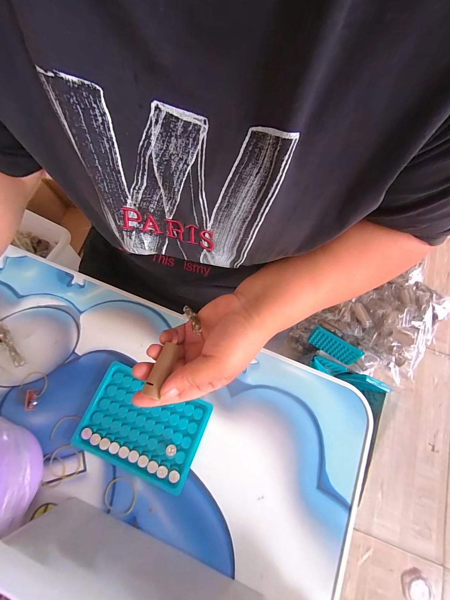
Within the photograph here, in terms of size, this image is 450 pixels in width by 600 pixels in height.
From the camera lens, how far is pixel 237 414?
27.0 centimetres

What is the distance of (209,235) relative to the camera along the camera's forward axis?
20.2cm

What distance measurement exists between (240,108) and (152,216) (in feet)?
0.336

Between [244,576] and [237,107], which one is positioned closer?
[237,107]

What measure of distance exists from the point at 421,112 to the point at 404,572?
108.8 cm

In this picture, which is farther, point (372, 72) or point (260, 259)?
point (260, 259)

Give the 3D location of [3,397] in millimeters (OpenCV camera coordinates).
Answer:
(-259, 114, 271)

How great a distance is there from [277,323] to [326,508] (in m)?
0.212

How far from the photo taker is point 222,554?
0.234 m

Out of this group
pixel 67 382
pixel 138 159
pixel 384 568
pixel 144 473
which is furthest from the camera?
pixel 384 568

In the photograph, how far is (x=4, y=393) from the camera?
272 mm

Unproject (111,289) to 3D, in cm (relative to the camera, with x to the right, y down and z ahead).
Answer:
(-15.1, -1.4, 30.7)

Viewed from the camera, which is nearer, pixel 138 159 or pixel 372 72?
pixel 372 72

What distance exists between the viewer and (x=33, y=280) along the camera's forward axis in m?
0.312

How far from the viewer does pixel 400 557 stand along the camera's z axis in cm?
65.7

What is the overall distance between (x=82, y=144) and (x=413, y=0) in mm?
194

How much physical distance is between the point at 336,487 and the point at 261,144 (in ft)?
1.101

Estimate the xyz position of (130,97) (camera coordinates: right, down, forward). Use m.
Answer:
(-0.063, -0.136, 0.154)

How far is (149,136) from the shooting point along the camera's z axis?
165 mm

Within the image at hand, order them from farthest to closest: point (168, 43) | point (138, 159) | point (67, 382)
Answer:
1. point (67, 382)
2. point (138, 159)
3. point (168, 43)

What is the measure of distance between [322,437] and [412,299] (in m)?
0.488

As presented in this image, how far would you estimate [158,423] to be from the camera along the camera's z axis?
0.864ft

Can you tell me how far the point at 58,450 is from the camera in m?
0.256
